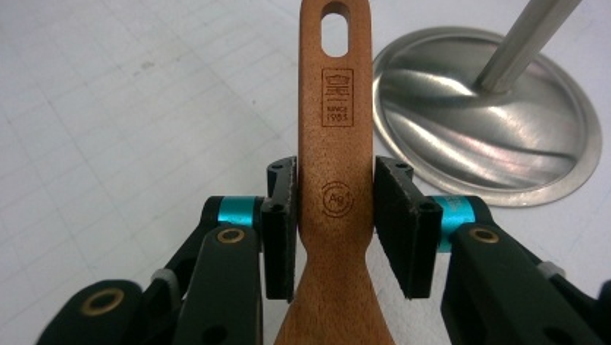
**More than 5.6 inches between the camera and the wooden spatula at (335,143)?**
No

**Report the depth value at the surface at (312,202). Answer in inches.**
3.6 inches

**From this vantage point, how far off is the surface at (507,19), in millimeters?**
254 millimeters

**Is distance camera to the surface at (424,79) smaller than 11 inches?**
Yes

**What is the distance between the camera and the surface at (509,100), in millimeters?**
198 millimeters

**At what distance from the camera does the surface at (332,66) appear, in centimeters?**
9.3 centimeters

